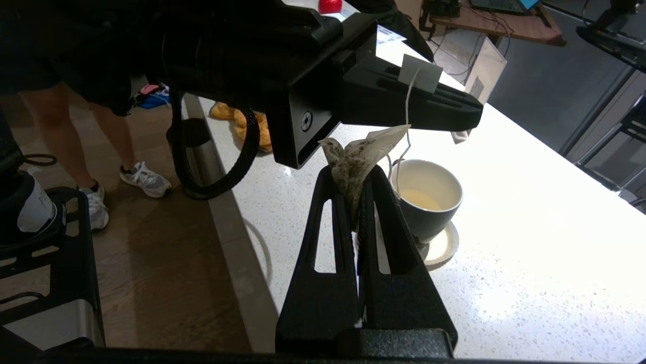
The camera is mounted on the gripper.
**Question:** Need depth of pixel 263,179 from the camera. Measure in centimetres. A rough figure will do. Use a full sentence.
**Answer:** Seen from the camera, pixel 263,179 lies at a depth of 52 cm.

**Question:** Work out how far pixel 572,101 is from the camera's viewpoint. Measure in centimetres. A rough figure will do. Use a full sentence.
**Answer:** The depth of pixel 572,101 is 141 cm.

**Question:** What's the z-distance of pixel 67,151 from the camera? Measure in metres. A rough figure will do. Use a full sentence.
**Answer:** The z-distance from the camera to pixel 67,151 is 1.28 m.

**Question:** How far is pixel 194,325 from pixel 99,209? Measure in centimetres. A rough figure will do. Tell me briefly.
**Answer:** Straight-line distance, pixel 194,325 to pixel 99,209: 69 cm.

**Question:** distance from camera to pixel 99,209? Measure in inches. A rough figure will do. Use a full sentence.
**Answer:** Pixel 99,209 has a depth from the camera of 56 in.

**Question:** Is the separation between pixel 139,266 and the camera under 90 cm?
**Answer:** no

